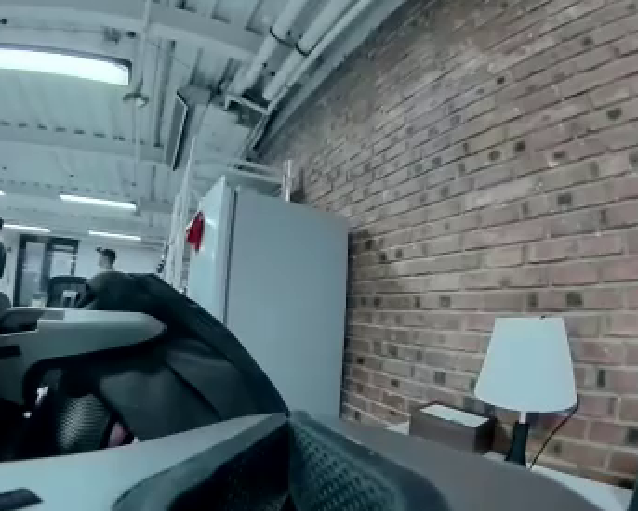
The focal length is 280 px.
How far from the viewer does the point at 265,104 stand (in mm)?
1887

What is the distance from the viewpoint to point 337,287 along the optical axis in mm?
1104

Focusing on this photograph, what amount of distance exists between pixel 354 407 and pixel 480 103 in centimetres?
119.9

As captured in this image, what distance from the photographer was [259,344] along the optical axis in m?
0.879

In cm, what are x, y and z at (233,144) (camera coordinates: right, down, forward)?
(-75.5, -101.9, 238.6)

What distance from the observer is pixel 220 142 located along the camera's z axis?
2.351 metres

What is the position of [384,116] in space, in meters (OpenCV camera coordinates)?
(0.288, -0.606, 1.162)

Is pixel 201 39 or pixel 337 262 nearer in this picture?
pixel 337 262

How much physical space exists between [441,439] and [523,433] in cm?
21.3

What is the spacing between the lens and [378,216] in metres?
1.127

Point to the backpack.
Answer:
(179, 366)

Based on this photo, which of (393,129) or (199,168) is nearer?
(393,129)

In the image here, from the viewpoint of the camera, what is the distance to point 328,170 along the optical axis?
147.7 cm

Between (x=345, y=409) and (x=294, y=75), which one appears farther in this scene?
(x=294, y=75)

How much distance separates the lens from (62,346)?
11.3cm

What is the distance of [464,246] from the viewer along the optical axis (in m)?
0.802

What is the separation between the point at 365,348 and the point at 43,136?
3.939 meters

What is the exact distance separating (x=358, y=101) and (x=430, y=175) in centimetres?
65.9
